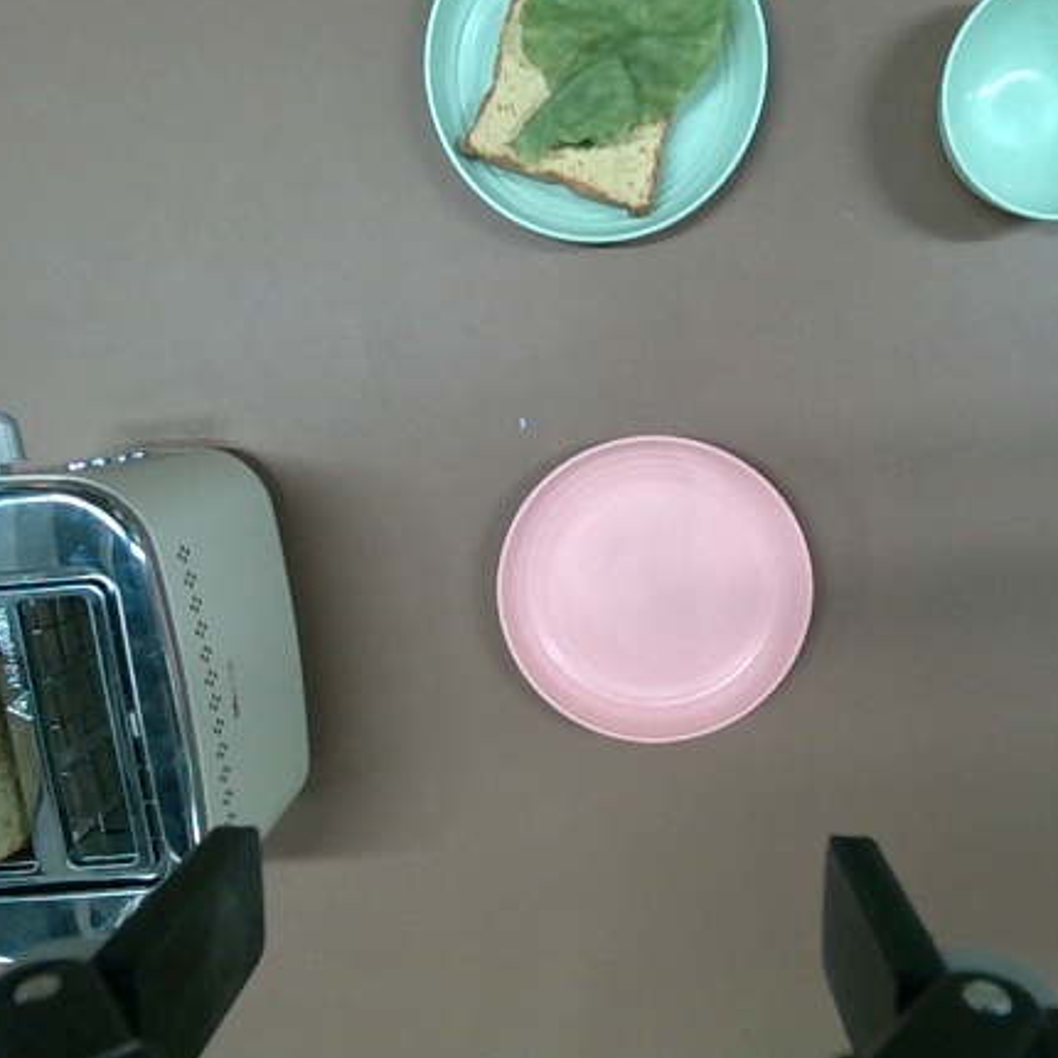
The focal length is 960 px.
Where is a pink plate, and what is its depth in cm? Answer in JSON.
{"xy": [655, 564], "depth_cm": 61.9}
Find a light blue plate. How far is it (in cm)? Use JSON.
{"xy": [714, 121], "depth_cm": 56.3}
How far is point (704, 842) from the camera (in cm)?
65.1
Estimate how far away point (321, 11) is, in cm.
56.7
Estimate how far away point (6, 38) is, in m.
0.573
